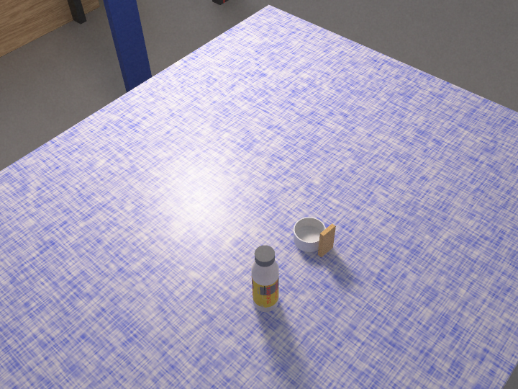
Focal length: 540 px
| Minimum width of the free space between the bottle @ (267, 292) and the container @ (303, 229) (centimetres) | 9.7 |
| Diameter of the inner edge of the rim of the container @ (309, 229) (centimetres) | 5.3 |
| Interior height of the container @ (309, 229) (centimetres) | 2.2 |
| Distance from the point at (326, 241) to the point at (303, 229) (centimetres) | 7.0 |
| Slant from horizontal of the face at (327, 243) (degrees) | 90 |
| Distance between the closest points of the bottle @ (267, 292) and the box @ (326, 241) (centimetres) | 10.7 |
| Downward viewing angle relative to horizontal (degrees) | 49 |
